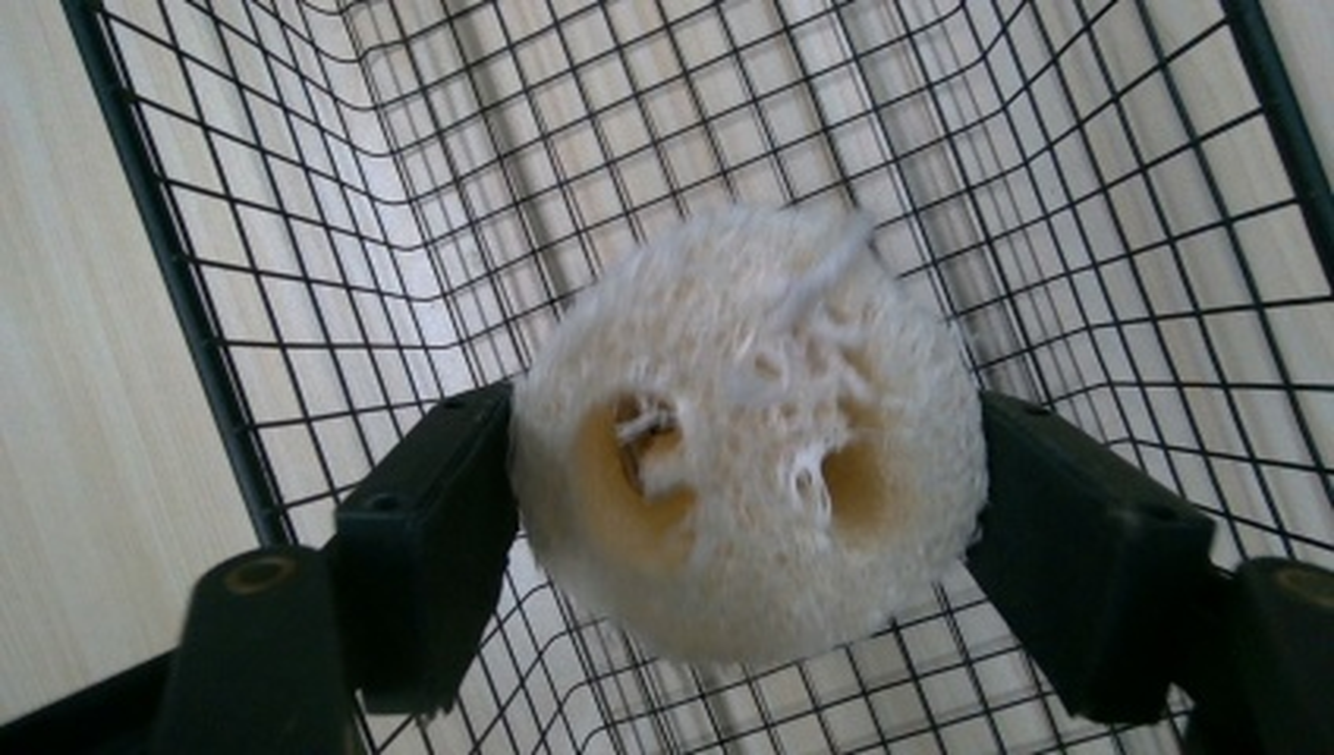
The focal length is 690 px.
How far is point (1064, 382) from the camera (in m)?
0.159
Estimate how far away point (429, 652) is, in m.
0.069
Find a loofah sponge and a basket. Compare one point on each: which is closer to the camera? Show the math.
Loofah sponge: at (747, 473), depth: about 8.0 cm
Basket: at (404, 158), depth: about 17.8 cm
Compare the depths: 8.0 < 17.8
Closer: loofah sponge
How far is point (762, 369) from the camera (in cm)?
7.9
